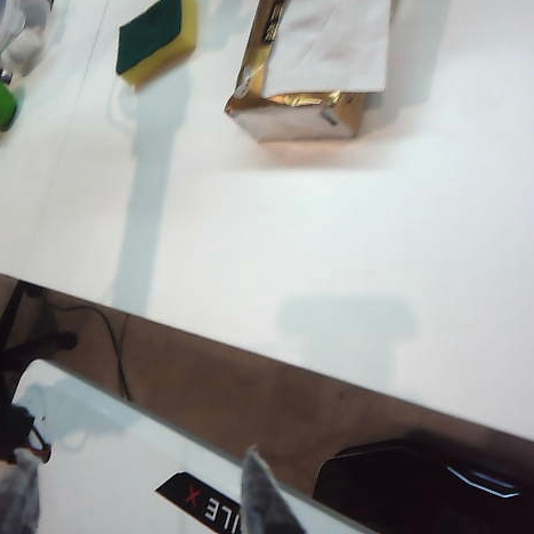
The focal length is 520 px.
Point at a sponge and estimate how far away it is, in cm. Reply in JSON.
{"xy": [160, 37], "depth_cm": 57.6}
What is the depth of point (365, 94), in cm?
39.3
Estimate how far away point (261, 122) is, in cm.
42.5
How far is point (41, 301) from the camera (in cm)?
225.0
